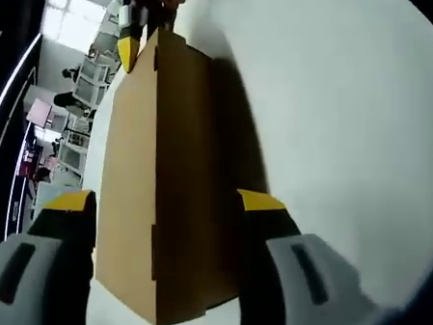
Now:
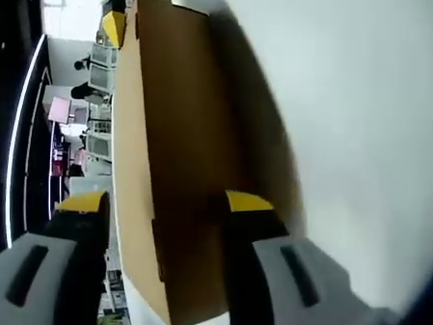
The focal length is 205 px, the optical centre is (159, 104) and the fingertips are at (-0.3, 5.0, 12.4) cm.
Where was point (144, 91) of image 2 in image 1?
[157, 117]
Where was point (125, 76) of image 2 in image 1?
[131, 99]
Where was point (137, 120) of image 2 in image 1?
[143, 142]
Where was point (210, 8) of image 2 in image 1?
[215, 53]
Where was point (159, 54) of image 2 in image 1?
[172, 88]
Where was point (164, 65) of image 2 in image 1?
[173, 99]
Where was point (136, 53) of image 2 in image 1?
[152, 83]
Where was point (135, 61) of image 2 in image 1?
[149, 89]
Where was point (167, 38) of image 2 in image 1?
[178, 76]
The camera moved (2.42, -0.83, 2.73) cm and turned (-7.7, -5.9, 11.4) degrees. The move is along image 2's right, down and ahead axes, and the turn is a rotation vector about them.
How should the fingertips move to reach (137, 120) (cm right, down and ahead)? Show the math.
Match in image 1: (143, 142)
Lens distortion: small
Corrected for the turn = (143, 142) rotated by (7.7, 5.9, -11.4) degrees = (169, 114)
Shift in x = 169 - 137 = 32 px
Pixels from centre = 169 - 159 = 10 px
Depth = (focal length · move right - pixels from centre · move ahead) / shift = (205 · 2.42 - 10 · 2.73) / 32 = (496.1 - 27.3) / 32 = 468.8 / 32 = 14.7 cm
Right of the camera = (x - centre x) · depth / focal length = (137 - 159) · 14.7 / 205 = -1.6 cm
Down from the camera = (y - centre y) · depth / focal length = (120 - 104) · 14.7 / 205 = 1.1 cm
Offset = (right, down, depth) - fingertips = (-1.6, 1.1, 14.7) - (-0.3, 5.0, 12.4) = (-1.3, -3.9, 2.3) cm
Between the fingers? no
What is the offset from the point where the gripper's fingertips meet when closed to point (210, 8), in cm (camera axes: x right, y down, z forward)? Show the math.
Match in image 1: (215, 53)
Lens distortion: too large to triangulate
Depth by eye ≈ 22.9 cm
Right of the camera ≈ 6.3 cm
Down from the camera ≈ -12.0 cm
Offset = (right, down, depth) - fingertips = (6.3, -12.0, 22.9) - (-0.3, 5.0, 12.4) = (6.6, -17.0, 10.5) cm
Between the fingers? no
